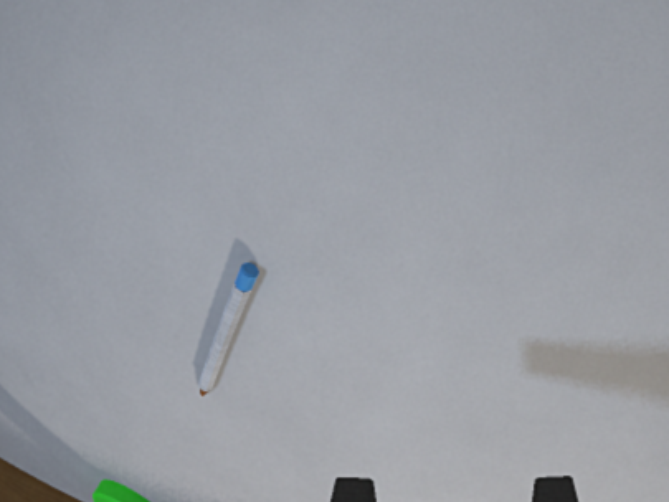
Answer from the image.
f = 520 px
As far as I can tell, the pencil at pixel column 228, row 324 is 23.4 cm from the camera.
As far as I can tell, pixel column 567, row 288 is 17.1 cm from the camera.
As far as I can tell, pixel column 154, row 355 is 28.7 cm from the camera.
As far as I can tell, pixel column 425, row 400 is 22.6 cm from the camera.
As far as I can tell, pixel column 5, row 370 is 40.3 cm from the camera.
